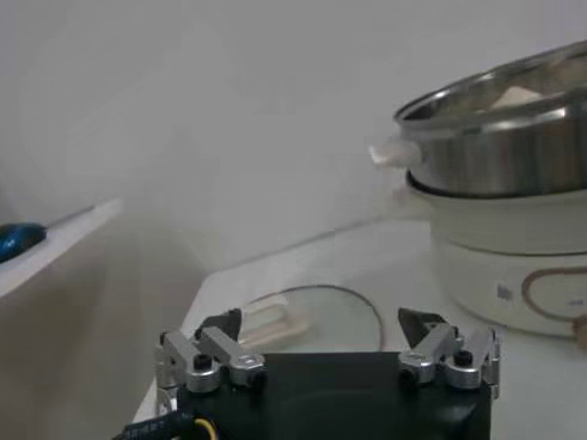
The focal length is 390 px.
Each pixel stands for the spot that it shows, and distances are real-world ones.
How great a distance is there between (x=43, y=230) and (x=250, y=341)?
12.75 inches

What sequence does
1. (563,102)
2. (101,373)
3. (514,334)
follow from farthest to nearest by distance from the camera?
1. (101,373)
2. (514,334)
3. (563,102)

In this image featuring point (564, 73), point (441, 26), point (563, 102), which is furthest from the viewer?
point (441, 26)

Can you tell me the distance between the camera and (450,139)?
0.331 metres

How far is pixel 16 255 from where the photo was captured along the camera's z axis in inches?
19.20

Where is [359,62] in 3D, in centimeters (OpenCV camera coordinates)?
(11.4, -27.1, 67.7)

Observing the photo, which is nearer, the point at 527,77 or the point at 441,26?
the point at 527,77

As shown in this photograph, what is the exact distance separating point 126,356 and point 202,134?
530 millimetres

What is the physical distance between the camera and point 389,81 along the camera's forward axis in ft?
2.245

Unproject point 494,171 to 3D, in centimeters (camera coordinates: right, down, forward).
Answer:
(16.2, -3.9, 31.2)

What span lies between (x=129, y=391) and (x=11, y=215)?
0.460 meters

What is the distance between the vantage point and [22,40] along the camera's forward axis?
0.683 m

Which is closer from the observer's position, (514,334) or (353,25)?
(514,334)

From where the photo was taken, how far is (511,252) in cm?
33.5

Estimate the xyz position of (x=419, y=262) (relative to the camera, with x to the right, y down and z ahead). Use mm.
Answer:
(182, 61, 564)

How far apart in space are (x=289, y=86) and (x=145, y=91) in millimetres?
258

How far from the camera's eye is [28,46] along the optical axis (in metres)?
0.685

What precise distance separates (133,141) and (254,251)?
0.306 metres

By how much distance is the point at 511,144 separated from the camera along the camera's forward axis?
0.293 m

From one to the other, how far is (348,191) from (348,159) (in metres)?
0.061

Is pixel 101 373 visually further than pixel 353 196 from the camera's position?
Yes

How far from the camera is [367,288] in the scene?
1.789 feet

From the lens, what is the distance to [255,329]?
48.0cm
